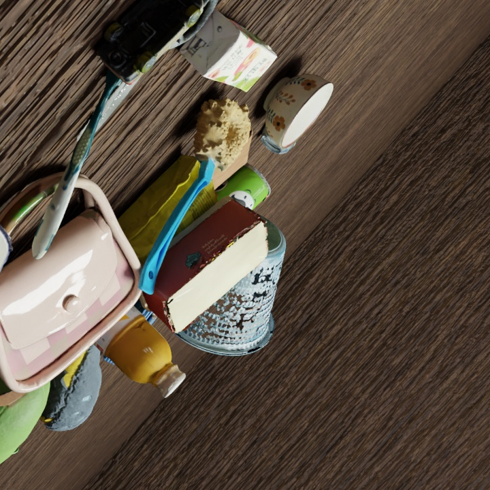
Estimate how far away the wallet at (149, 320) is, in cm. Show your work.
Opposite edges: (144, 305), (108, 363)
Real span across the line of sight ~ 11.5 cm
Apparent span = sqrt((144 - 108)**2 + (363 - 305)**2) = 68 px
Focal length ~ 620 px
Depth = focal length * real span / apparent span = 620 * 11.5 / 68 = 104.9 cm
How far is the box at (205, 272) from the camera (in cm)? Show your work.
Opposite edges: (149, 310), (258, 215)
Real span across the line of sight ~ 17.8 cm
Apparent span = sqrt((258 - 149)**2 + (310 - 215)**2) = 145 px
Depth = focal length * real span / apparent span = 620 * 17.8 / 145 = 76.1 cm
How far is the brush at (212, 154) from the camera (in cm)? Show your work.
Opposite edges: (224, 98), (150, 294)
Real span across the line of sight ~ 24.1 cm
Apparent span = sqrt((224 - 150)**2 + (294 - 98)**2) = 210 px
Depth = focal length * real span / apparent span = 620 * 24.1 / 210 = 71.2 cm
